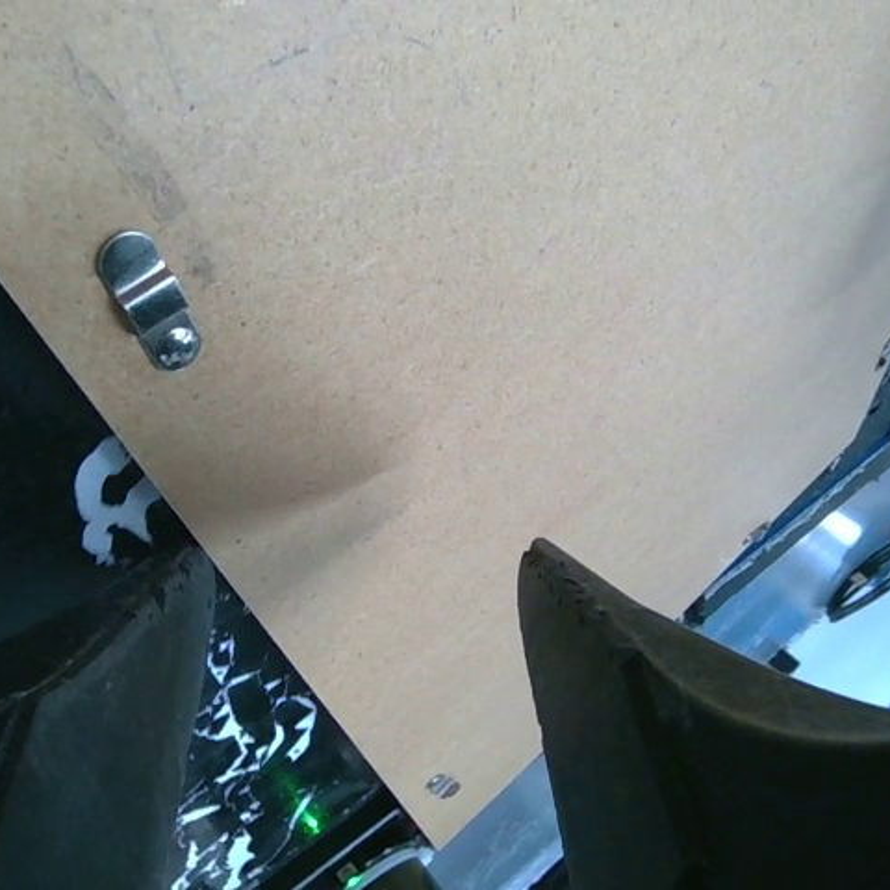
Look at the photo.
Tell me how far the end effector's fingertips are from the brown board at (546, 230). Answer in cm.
roughly 6.9 centimetres
